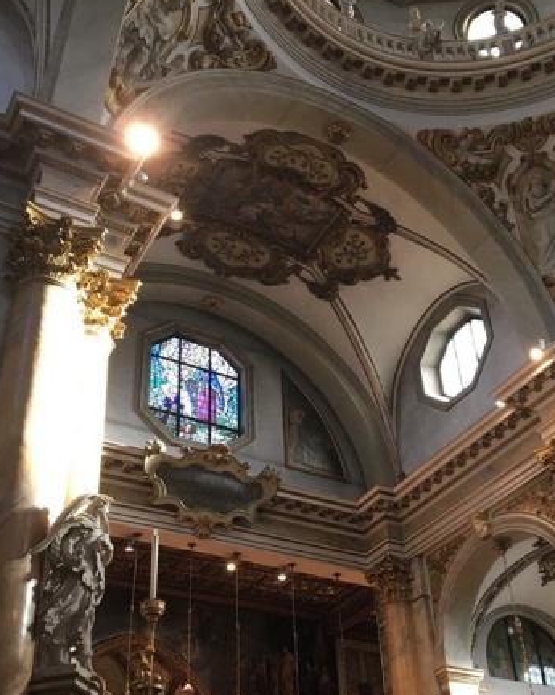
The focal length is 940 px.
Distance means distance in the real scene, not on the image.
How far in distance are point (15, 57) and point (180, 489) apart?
6.32 meters

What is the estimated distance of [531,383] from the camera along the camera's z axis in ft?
38.7

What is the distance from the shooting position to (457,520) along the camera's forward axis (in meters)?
13.4

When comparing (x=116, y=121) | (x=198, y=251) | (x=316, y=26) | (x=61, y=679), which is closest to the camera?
(x=61, y=679)

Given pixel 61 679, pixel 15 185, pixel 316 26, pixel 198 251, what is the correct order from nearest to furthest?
pixel 61 679 → pixel 15 185 → pixel 316 26 → pixel 198 251

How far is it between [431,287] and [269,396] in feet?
10.7

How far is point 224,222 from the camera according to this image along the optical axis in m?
14.5

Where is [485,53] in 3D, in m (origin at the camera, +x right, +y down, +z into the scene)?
(3.01, -4.24, 13.60)

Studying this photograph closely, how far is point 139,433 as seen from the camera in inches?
550

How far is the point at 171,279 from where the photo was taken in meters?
15.2

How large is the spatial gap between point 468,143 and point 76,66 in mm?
6011

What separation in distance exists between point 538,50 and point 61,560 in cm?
1007

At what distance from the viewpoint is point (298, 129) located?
1285cm

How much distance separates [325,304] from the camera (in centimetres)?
1552

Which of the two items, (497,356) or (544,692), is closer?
(497,356)

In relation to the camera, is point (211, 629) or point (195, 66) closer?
point (195, 66)

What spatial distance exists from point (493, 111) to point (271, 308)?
494cm

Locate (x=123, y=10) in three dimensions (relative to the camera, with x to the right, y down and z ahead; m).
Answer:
(-1.57, -3.43, 9.77)

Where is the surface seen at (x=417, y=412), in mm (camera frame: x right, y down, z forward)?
(2281, 1062, 15159)

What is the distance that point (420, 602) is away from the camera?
44.8 ft

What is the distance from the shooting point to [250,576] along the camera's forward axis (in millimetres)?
15770

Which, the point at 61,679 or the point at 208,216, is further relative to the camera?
the point at 208,216

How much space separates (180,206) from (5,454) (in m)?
7.64
